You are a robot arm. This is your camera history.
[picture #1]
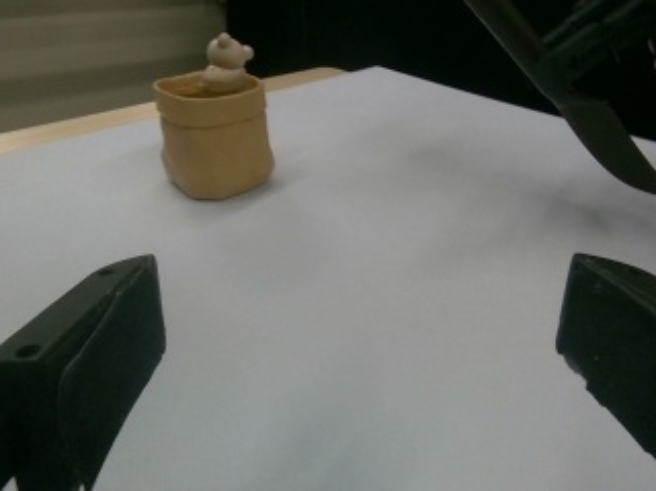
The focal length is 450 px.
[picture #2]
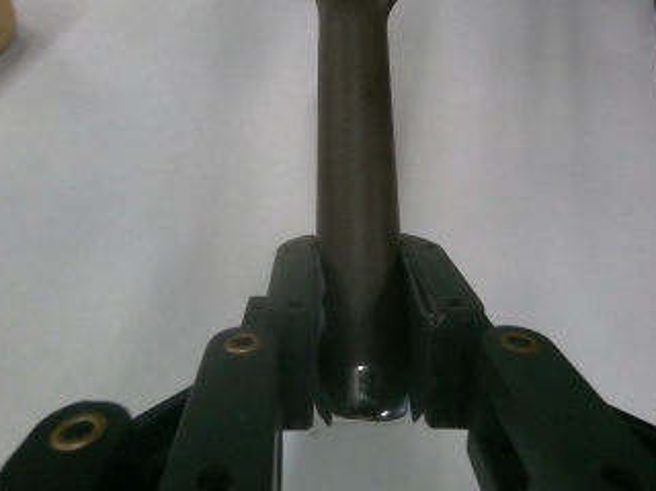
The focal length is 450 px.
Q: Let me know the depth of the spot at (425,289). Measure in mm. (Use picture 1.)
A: About 272 millimeters
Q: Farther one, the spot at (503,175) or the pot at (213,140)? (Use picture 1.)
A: The spot at (503,175)
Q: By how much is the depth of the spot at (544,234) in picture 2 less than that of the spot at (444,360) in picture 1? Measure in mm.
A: 36 millimeters
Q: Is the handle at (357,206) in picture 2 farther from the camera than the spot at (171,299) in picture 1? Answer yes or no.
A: No
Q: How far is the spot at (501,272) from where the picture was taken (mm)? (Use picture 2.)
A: About 177 millimeters
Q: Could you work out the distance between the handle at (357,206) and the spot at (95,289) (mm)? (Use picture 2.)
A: About 109 millimeters
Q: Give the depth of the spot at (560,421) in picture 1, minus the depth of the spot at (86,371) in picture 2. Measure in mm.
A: 69 millimeters
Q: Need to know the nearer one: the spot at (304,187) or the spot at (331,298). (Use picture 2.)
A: The spot at (331,298)
